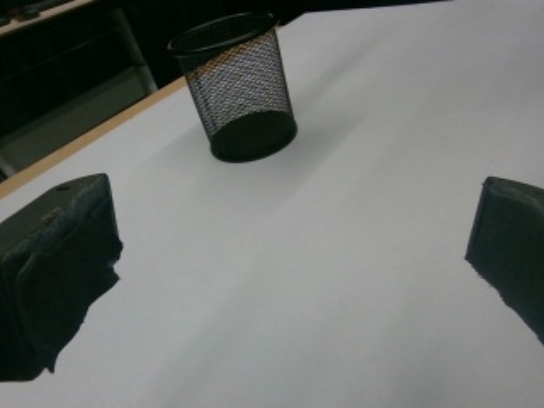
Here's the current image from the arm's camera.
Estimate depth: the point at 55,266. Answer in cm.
6.8 cm.
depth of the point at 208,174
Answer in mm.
322 mm.
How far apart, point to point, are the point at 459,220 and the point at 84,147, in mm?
447 mm.
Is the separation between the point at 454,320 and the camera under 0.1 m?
No.
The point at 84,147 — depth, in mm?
475 mm.
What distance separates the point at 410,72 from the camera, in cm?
38.6 cm.
